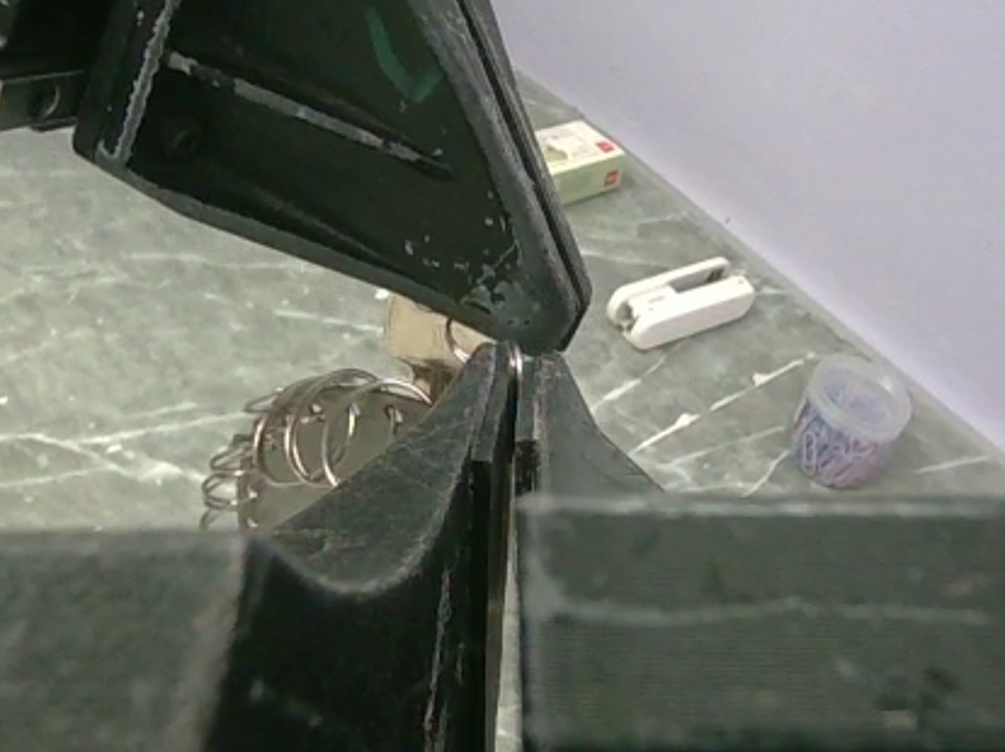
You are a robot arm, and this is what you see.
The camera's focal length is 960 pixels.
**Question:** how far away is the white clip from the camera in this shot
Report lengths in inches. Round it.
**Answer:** 25 in

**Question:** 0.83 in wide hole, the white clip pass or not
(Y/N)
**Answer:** N

